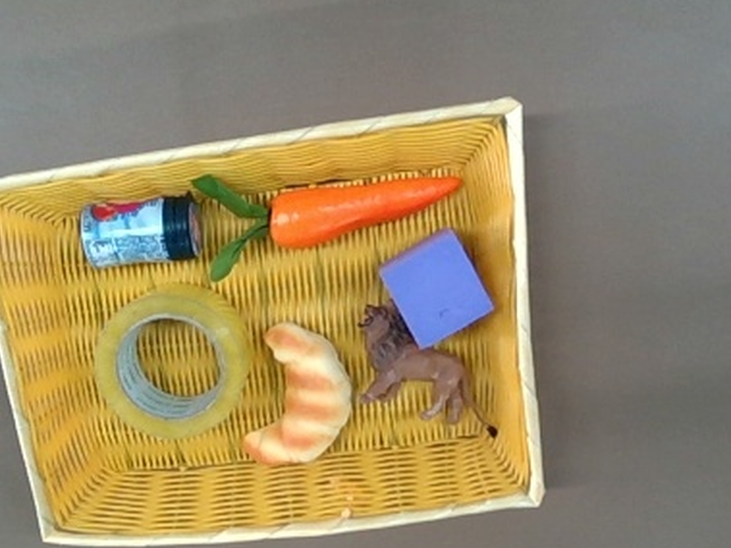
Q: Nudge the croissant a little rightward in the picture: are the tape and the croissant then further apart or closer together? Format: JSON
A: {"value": "further apart"}
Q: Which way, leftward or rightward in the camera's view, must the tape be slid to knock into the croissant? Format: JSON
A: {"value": "rightward"}
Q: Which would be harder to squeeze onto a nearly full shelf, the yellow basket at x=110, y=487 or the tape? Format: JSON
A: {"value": "the yellow basket"}
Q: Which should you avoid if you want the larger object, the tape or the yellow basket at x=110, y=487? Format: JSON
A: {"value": "the tape"}
